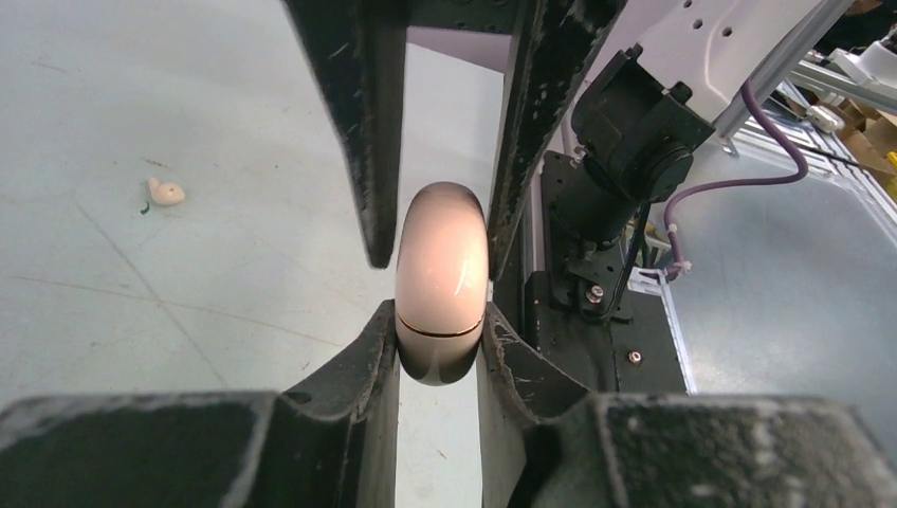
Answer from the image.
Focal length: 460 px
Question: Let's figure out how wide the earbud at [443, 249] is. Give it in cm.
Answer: approximately 2.2 cm

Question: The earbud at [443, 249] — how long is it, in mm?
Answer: approximately 52 mm

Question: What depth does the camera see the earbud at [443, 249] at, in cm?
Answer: approximately 10.9 cm

